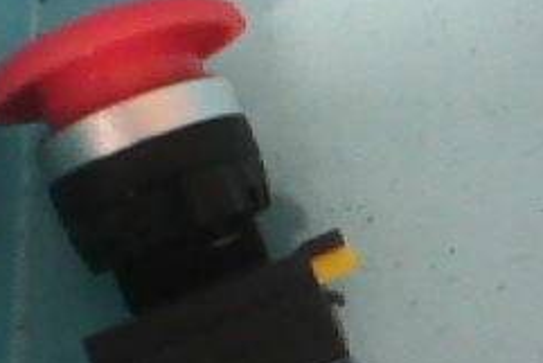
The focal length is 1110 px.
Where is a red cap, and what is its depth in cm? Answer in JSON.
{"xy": [131, 48], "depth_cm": 14.8}
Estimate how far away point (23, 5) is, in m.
0.17
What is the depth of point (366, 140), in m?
0.18
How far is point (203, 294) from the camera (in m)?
0.14
